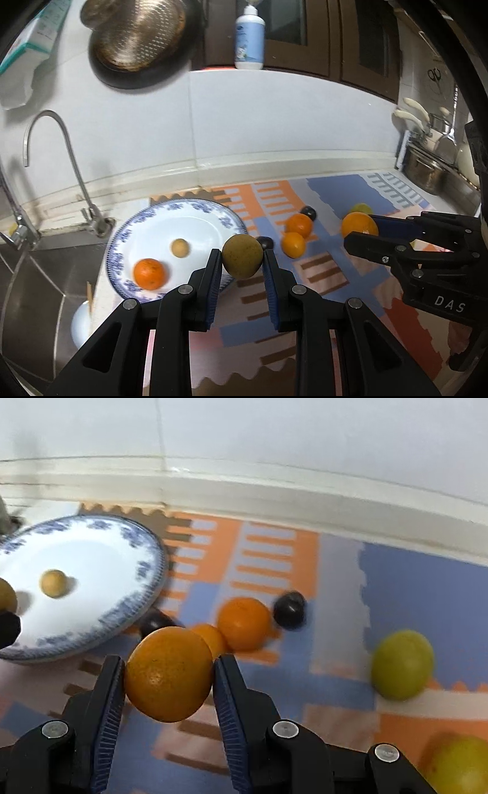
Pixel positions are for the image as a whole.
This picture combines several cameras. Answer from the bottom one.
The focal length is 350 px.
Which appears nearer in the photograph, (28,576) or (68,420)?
(28,576)

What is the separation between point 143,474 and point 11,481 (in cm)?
24.0

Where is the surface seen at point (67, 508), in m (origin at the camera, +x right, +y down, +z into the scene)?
(-0.235, -0.118, 0.411)

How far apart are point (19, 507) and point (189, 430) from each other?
284 millimetres

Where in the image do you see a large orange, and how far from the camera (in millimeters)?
(170, 682), 106 millimeters

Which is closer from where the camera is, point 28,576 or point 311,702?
point 311,702

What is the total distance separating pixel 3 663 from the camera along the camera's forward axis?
226 millimetres

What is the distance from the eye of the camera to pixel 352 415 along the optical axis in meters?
0.32

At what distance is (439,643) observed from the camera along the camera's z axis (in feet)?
0.89

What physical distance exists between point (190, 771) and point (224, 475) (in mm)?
318

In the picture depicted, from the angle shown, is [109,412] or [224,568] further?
[109,412]

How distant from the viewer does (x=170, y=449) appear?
38.0 cm

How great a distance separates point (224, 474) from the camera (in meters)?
0.39

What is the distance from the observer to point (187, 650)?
4.38 inches

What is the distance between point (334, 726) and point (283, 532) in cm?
22.0

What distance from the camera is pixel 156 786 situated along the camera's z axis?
6.99 inches

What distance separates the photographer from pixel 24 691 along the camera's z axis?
21.1 centimetres

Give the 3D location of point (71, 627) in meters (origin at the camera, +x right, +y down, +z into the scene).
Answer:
(-0.139, 0.028, 0.256)
